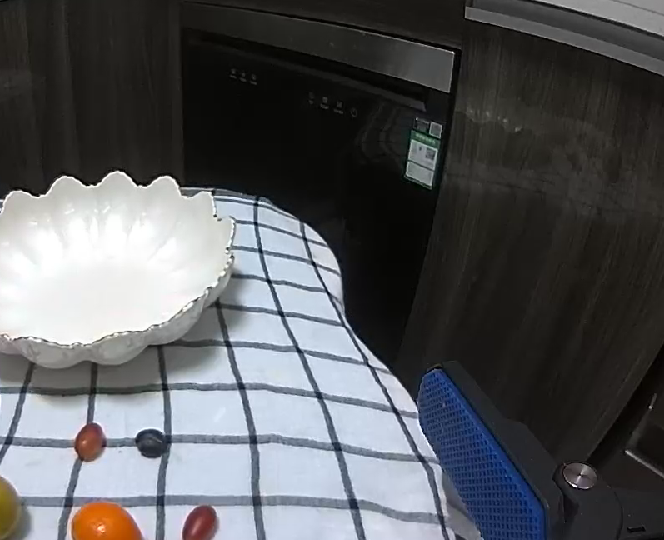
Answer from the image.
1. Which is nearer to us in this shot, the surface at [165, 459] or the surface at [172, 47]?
The surface at [165, 459].
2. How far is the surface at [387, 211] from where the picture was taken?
Approximately 71.4 cm.
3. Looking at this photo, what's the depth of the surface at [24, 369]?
Approximately 37.5 cm.
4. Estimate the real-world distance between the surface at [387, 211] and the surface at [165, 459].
Approximately 47.8 cm.
